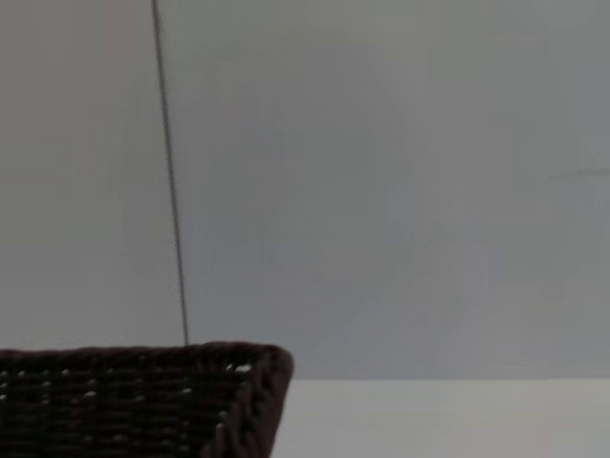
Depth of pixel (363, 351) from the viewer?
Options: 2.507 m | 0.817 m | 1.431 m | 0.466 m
0.466 m
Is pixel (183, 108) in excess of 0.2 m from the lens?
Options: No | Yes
Yes
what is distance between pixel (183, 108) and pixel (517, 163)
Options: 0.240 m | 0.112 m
0.240 m
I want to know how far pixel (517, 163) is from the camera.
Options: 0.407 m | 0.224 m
0.407 m
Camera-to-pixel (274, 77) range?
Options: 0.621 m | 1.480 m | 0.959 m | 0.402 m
0.402 m
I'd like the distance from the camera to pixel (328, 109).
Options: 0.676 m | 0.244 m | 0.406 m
0.406 m
